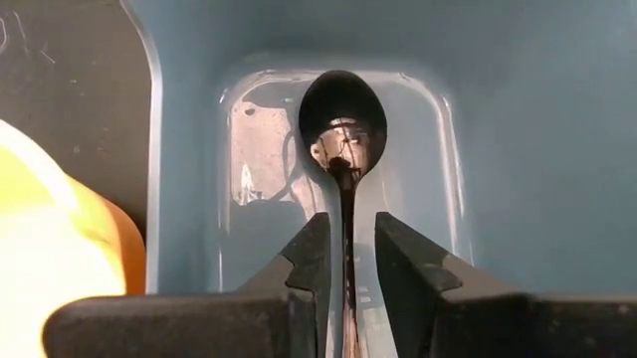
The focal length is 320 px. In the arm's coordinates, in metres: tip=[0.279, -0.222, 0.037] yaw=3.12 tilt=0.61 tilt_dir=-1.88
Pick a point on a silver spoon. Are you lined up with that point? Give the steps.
Silver spoon: at (341, 113)
Spot straight below the gripper: (333, 236)
Gap right in the image ≈ 0.002 m
Gap up in the image ≈ 0.048 m
Image right, in the arm's axes = (cos(yaw), sin(yaw)) = (cos(3.12), sin(3.12)) = (-1.000, 0.022)
Image up, in the arm's axes = (-sin(yaw), cos(yaw)) = (-0.022, -1.000)
Move = gap right × image right + gap up × image up = 0.002 × (-1.000, 0.022) + 0.048 × (-0.022, -1.000) = (-0.003, -0.048) m
Goal = tip + move = (0.279, -0.222) + (-0.003, -0.048) = (0.276, -0.270) m
Distance to move = √((-0.003)² + (-0.048)²) = 0.048 m
Lined up (within 0.02 m)? 0.048 ≥ 0.02, so no
